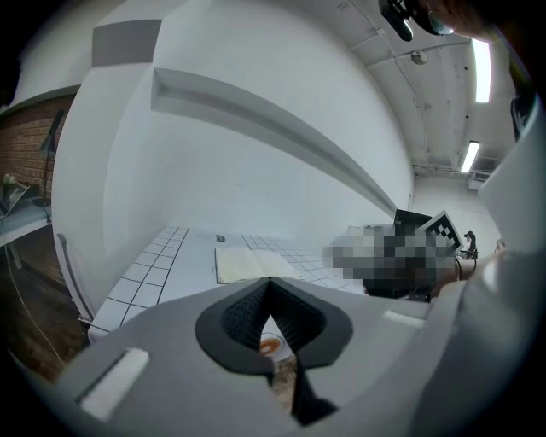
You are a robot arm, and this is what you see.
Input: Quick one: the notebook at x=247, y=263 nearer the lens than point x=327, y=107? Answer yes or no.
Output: Yes.
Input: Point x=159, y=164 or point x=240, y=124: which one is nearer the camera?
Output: Point x=159, y=164.
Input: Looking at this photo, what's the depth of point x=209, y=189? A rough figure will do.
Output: 63 cm.
